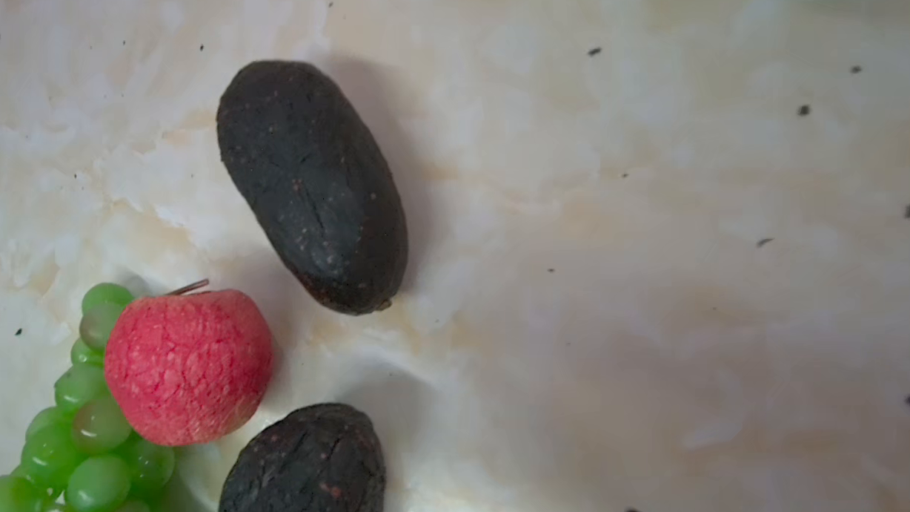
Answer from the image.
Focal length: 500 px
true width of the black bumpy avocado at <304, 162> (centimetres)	5
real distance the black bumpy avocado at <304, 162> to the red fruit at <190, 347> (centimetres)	7
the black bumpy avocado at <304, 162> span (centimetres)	9
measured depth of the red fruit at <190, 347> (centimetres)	16
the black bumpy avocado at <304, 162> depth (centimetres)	16
